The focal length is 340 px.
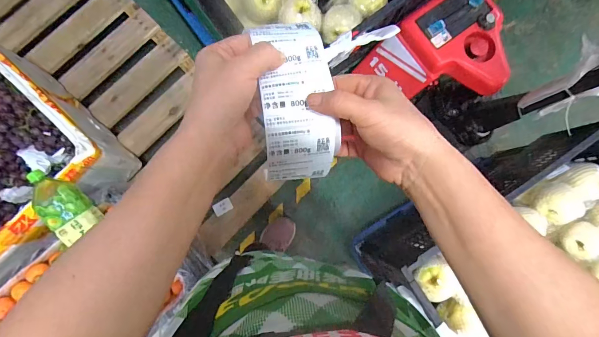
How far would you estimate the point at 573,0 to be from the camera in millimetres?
1407

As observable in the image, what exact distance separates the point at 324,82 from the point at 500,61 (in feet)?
2.37

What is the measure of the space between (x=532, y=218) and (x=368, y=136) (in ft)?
2.41

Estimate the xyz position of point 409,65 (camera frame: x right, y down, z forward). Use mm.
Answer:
(280, -262, 875)

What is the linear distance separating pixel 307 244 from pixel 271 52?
1.07 m

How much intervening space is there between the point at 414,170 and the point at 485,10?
76.8 cm

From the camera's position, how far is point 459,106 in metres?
1.04

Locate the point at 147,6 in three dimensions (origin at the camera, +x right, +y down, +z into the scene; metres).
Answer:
(-0.579, -0.618, 1.318)

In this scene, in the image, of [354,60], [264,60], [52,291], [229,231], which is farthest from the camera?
[229,231]

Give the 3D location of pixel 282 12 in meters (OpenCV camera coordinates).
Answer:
(-0.039, -0.361, 0.799)

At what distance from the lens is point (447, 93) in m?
1.00

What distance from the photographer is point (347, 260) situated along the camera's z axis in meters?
1.28

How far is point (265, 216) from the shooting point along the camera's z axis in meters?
1.24

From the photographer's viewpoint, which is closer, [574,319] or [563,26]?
[574,319]

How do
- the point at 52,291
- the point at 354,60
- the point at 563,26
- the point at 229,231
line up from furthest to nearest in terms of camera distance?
1. the point at 563,26
2. the point at 229,231
3. the point at 354,60
4. the point at 52,291

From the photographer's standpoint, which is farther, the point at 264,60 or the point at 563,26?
the point at 563,26

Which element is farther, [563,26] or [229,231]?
[563,26]

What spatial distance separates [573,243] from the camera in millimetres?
825

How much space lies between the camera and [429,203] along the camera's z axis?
0.27 metres

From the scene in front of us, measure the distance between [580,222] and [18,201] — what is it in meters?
1.41

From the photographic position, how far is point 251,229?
47.91 inches

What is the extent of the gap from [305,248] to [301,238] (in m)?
0.04

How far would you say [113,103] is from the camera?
1.16m
